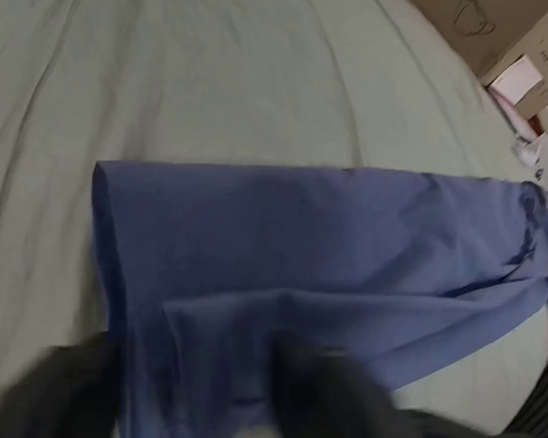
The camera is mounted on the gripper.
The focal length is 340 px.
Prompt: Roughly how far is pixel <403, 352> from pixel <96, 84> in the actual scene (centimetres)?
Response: about 25.1cm

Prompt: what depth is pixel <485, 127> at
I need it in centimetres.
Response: about 56.8cm

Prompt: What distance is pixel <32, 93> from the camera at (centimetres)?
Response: about 15.6cm

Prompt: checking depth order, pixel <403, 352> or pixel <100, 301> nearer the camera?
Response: pixel <100, 301>

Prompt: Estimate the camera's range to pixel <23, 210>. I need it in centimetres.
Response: about 13.1cm

